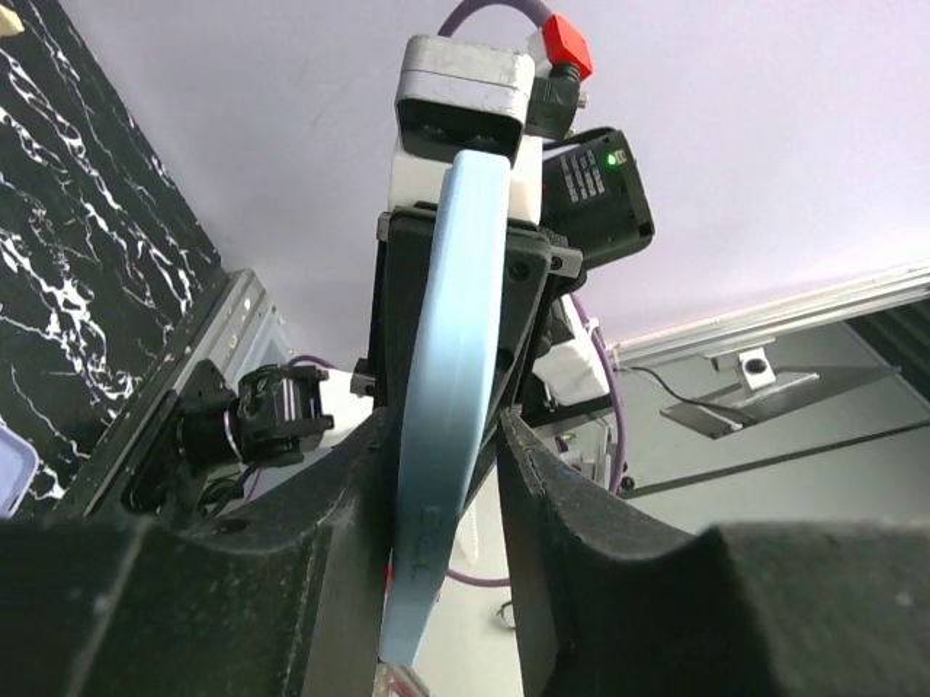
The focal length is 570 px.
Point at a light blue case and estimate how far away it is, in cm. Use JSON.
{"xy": [459, 318], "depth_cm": 9.4}
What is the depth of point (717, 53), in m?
0.594
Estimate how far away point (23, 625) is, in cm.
3.1
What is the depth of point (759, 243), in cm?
75.0
